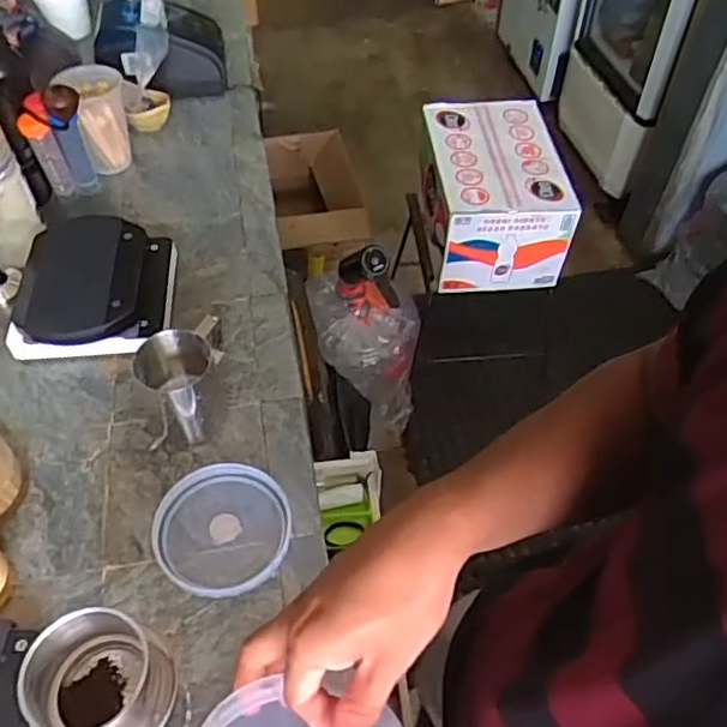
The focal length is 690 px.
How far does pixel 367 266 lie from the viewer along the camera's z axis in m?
1.346

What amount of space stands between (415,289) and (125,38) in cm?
136.8

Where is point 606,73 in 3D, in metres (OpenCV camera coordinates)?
(0.904, -1.078, 2.575)

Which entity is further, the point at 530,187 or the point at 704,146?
the point at 704,146

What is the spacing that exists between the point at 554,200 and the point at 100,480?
3.715ft

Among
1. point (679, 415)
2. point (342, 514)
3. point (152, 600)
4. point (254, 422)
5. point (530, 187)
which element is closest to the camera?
point (679, 415)

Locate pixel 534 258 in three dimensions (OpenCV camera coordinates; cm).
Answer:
(38.0, -23.4, 154.0)

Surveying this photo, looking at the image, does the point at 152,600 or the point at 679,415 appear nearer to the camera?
the point at 679,415

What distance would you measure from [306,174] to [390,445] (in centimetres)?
115.7

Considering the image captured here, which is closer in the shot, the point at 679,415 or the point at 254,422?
the point at 679,415

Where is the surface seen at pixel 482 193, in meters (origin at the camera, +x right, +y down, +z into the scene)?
(0.252, -0.358, 1.460)

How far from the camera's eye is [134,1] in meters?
1.022

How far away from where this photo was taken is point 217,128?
1.008 meters

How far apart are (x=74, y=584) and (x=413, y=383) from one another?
1.305 metres

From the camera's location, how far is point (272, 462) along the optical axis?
0.664m

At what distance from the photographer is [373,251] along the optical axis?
53.16 inches

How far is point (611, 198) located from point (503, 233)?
1.187 meters

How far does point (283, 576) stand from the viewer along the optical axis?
59.7 cm

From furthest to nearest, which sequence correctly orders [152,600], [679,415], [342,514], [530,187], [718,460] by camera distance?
1. [530,187]
2. [342,514]
3. [152,600]
4. [679,415]
5. [718,460]

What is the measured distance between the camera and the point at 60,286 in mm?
721

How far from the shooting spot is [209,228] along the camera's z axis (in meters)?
0.869

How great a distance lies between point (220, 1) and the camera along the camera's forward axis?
1.260 m

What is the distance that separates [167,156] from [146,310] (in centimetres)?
32.9
